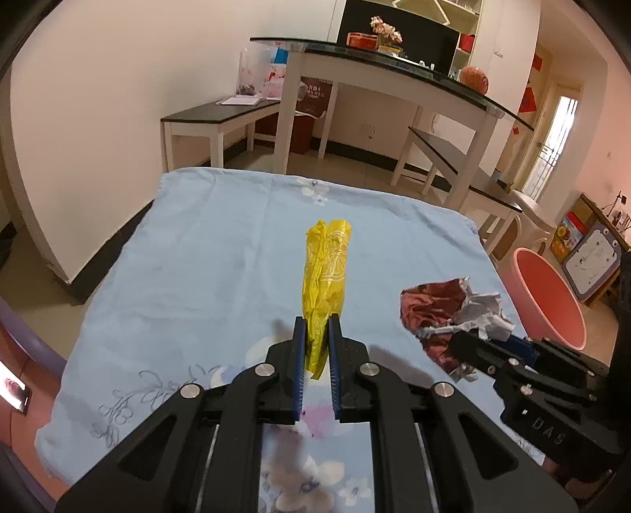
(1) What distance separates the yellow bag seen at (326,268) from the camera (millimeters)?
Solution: 134 mm
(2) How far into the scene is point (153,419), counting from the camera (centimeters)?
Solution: 4.5 cm
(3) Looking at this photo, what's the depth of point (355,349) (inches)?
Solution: 3.6 in
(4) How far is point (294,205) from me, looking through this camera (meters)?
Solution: 0.326 m
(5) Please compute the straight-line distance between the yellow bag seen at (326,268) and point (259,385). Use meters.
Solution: 0.079 m
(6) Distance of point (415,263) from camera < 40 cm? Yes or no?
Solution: Yes
